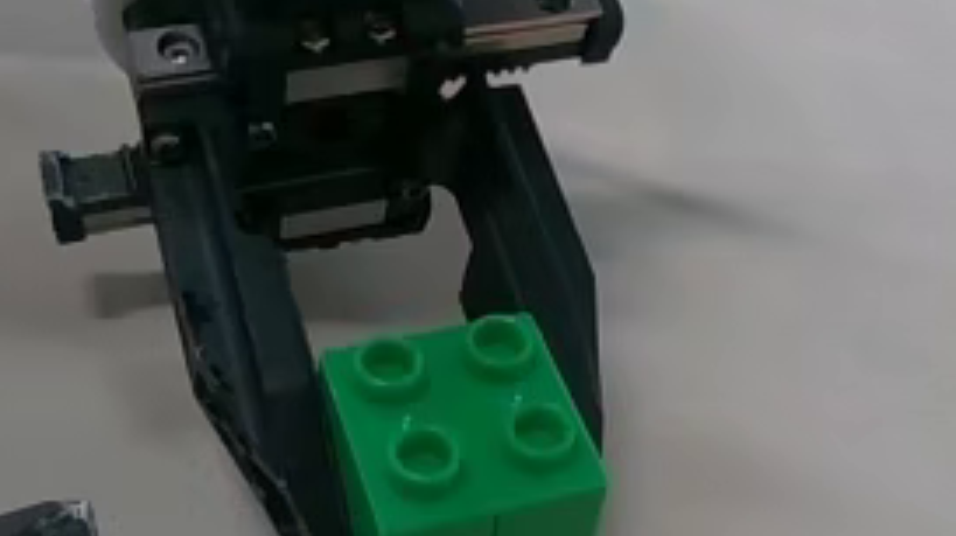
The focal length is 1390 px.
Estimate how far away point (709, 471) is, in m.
0.221
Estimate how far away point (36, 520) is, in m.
0.093
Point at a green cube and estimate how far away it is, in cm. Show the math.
Pixel: (463, 439)
Endpoints: (352, 513), (599, 465)
Apparent span = sqrt((599 - 352)^2 + (513 - 465)^2) = 252 px
Real span ≈ 3.1 cm
Depth = focal length * real span / apparent span = 1390 * 3.1 / 252 = 17.1 cm
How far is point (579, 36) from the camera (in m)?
0.209
